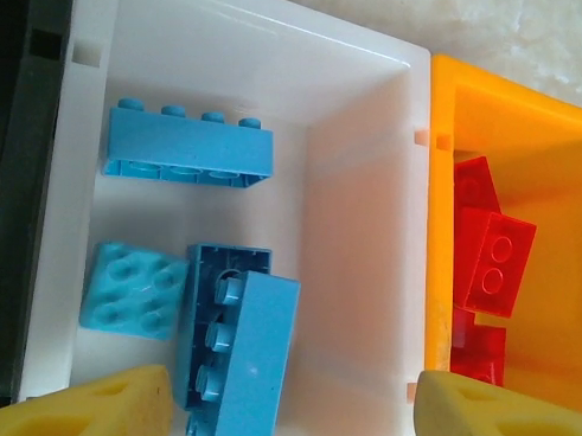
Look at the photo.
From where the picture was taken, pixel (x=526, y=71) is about 0.319 m away.
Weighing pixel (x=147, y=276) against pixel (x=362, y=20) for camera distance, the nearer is pixel (x=147, y=276).
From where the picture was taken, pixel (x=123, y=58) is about 0.168 m away.
